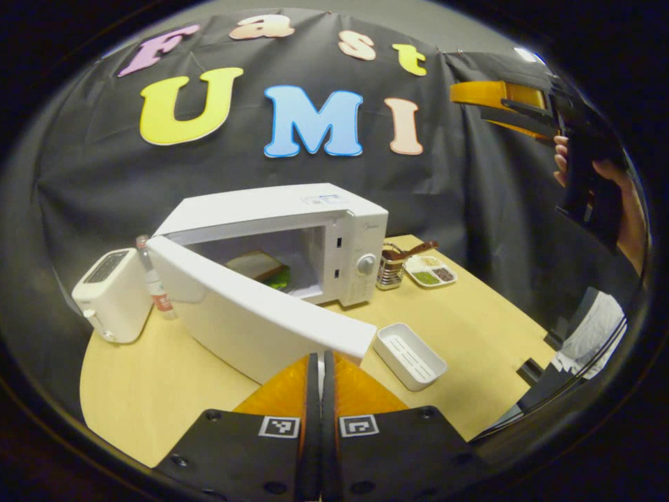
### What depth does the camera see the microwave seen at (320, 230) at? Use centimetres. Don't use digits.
Forty-seven centimetres

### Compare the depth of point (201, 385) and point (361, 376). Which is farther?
Point (201, 385)

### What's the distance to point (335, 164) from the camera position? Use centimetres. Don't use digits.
Seventy-five centimetres

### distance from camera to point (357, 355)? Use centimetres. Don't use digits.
Thirteen centimetres

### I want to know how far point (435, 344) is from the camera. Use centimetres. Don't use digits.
Forty-three centimetres

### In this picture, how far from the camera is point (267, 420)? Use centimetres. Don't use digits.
Six centimetres

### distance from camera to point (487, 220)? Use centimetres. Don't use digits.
Eighty-five centimetres

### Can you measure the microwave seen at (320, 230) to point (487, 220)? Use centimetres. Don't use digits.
Eighty-four centimetres

